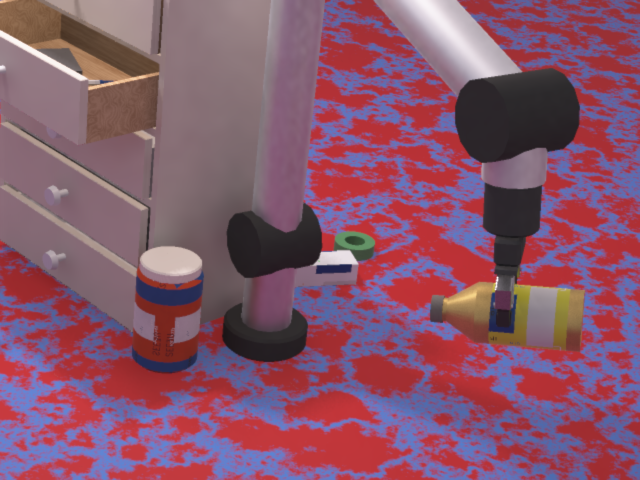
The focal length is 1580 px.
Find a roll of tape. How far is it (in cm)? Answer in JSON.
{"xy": [355, 244], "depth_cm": 246.8}
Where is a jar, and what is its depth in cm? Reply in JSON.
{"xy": [167, 309], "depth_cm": 203.0}
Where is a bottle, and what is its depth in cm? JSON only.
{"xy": [529, 319], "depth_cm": 168.9}
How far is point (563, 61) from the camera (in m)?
3.362
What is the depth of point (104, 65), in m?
2.189
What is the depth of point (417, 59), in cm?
327.7
